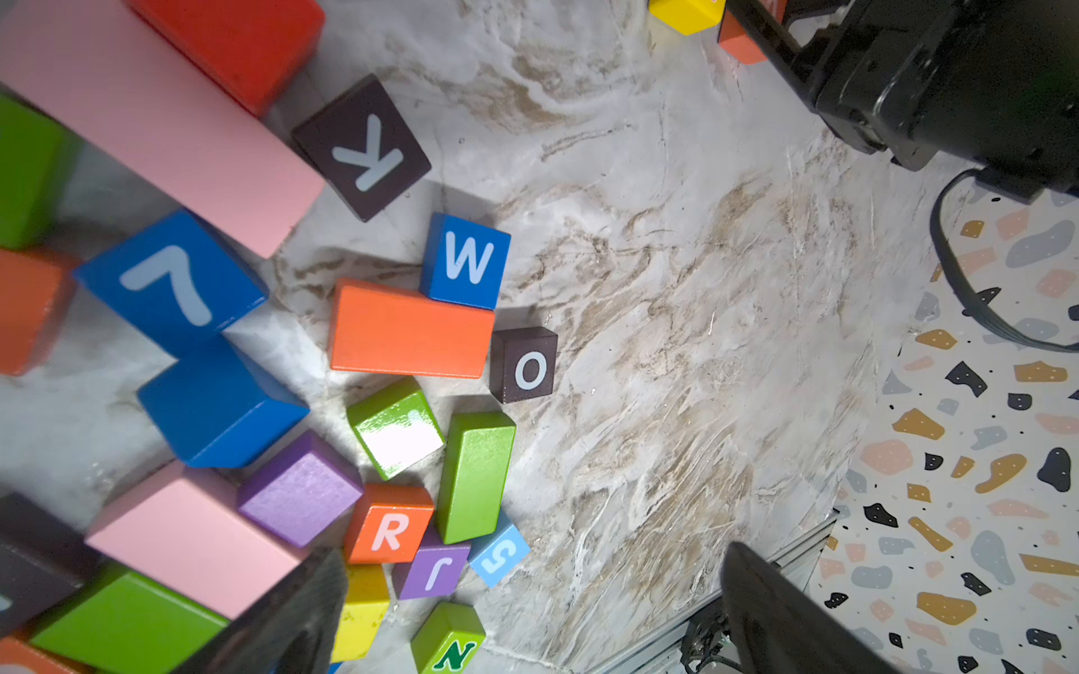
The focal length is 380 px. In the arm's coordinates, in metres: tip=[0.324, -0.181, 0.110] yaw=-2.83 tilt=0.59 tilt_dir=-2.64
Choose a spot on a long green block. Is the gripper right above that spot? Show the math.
Long green block: at (481, 433)
Where the gripper would land: (427, 418)
Offset right in the image ~ 0.025 m
Offset up in the image ~ -0.015 m
Image right, in the arm's axes = (cos(yaw), sin(yaw)) = (cos(-2.83), sin(-2.83)) = (-0.952, -0.307)
Image up, in the arm's axes = (-sin(yaw), cos(yaw)) = (0.307, -0.952)
Move = offset right * image right + offset up * image up = 0.025 * (-0.952, -0.307) + (-0.015) * (0.307, -0.952) = (-0.028, 0.007) m
Target = tip + move = (0.324, -0.181) + (-0.028, 0.007) = (0.296, -0.174) m
Length of the move = sqrt((-0.028)**2 + 0.007**2) = 0.029 m
Lined up (within 0.02 m)? 0.029 >= 0.02, so no
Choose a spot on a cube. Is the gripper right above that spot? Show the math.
Cube: at (305, 487)
Where the gripper would land: (427, 418)
Offset right in the image ~ -0.047 m
Offset up in the image ~ -0.012 m
Image right, in the arm's axes = (cos(yaw), sin(yaw)) = (cos(-2.83), sin(-2.83)) = (-0.952, -0.307)
Image up, in the arm's axes = (-sin(yaw), cos(yaw)) = (0.307, -0.952)
Move = offset right * image right + offset up * image up = -0.047 * (-0.952, -0.307) + (-0.012) * (0.307, -0.952) = (0.041, 0.026) m
Target = tip + move = (0.324, -0.181) + (0.041, 0.026) = (0.365, -0.155) m
Length of the move = sqrt(0.041**2 + 0.026**2) = 0.049 m
Lined up (within 0.02 m)? 0.049 >= 0.02, so no
